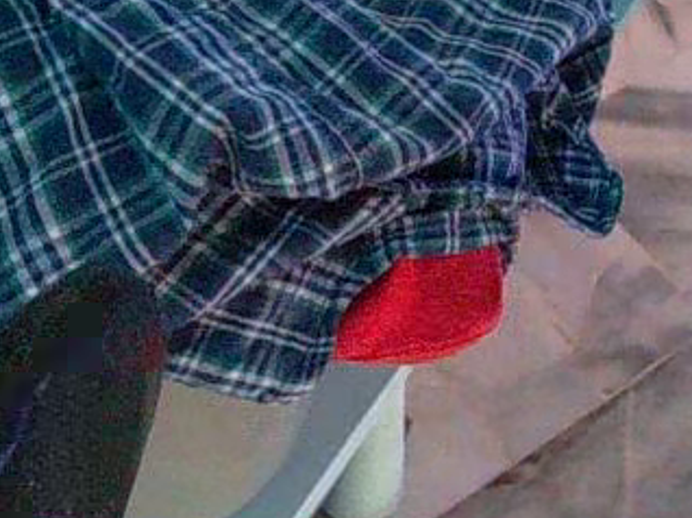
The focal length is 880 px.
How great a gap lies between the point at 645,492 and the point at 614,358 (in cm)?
16.0

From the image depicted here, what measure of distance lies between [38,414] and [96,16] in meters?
0.160

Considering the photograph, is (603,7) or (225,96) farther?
(603,7)

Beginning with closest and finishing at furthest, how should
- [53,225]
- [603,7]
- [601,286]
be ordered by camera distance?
[53,225]
[603,7]
[601,286]

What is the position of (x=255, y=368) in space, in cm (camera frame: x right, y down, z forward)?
(-2.4, 2.9, 23.5)

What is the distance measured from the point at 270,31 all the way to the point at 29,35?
0.061 meters

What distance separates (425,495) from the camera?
860 millimetres

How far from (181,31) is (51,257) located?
64mm

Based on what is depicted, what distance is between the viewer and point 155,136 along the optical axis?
0.655 ft

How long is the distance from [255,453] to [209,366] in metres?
0.282

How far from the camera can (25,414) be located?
69mm

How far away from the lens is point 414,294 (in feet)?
0.813

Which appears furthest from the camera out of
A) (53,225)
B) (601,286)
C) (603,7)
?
(601,286)

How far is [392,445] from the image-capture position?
74.4 centimetres

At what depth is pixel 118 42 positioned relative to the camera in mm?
207

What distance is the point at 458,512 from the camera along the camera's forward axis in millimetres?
853

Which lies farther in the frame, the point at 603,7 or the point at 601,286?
the point at 601,286

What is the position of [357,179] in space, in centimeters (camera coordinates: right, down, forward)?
(0.3, -1.9, 21.1)

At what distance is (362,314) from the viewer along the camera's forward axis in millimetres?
247

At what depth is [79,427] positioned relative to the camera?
79 millimetres

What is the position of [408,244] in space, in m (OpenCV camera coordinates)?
(0.017, -0.004, 0.238)

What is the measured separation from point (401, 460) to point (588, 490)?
219 millimetres
